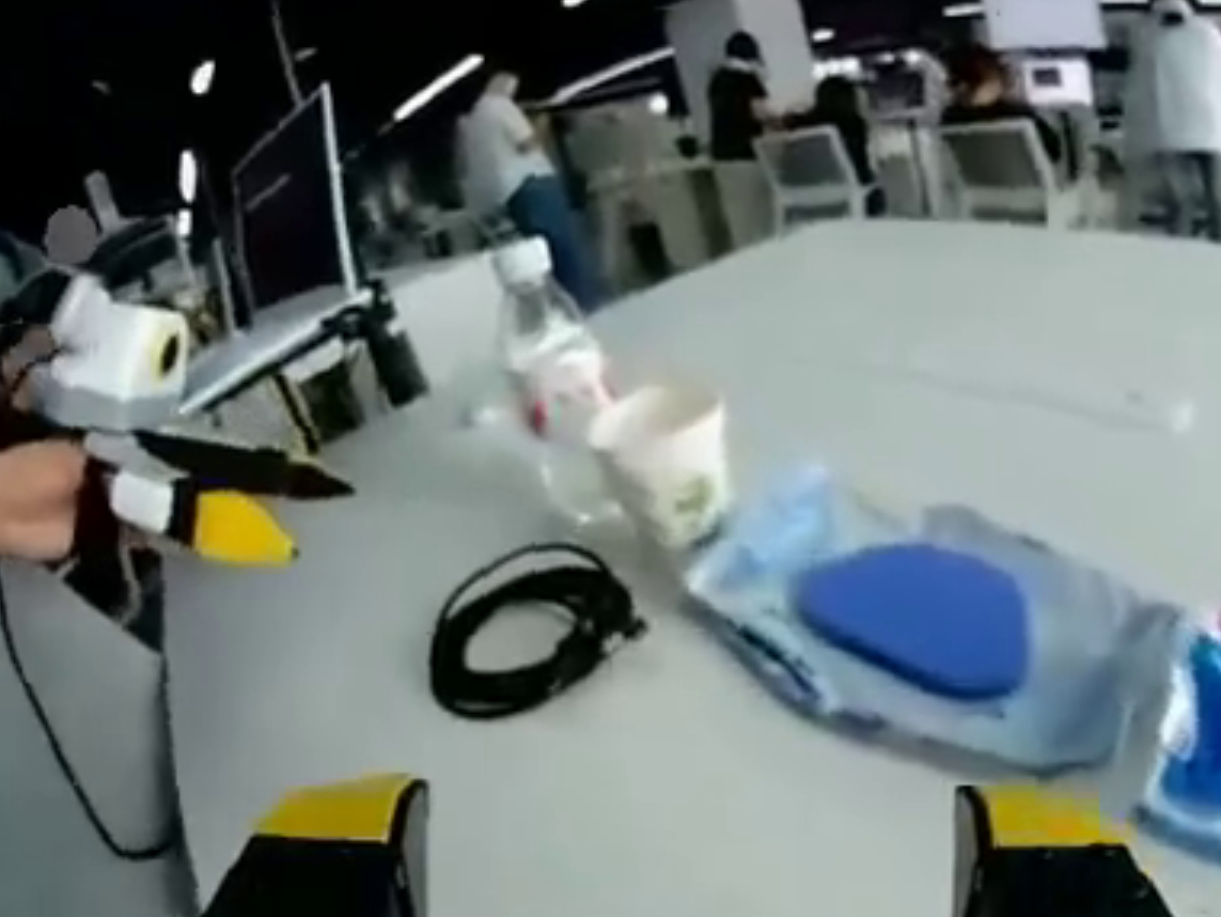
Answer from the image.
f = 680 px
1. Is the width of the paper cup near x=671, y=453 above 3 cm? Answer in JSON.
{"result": true}
